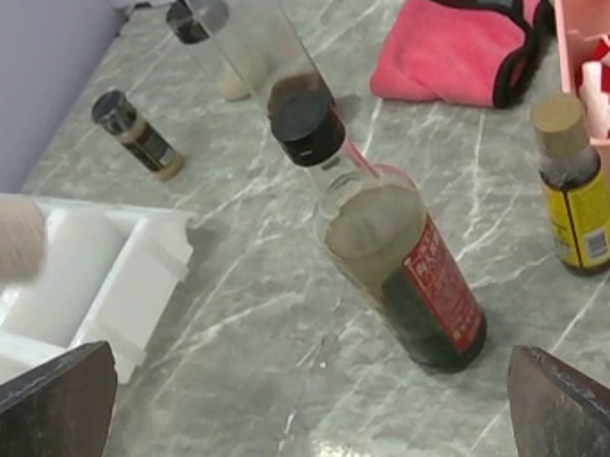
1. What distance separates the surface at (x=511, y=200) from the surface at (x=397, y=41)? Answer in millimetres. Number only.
216
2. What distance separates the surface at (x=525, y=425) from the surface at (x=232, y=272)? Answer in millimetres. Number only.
530
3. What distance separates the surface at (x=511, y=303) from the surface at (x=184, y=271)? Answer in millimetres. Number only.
315
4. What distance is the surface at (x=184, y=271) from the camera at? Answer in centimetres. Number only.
67.3
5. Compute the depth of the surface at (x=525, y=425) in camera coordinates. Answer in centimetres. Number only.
13.2
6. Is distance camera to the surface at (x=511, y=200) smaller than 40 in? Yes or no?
yes
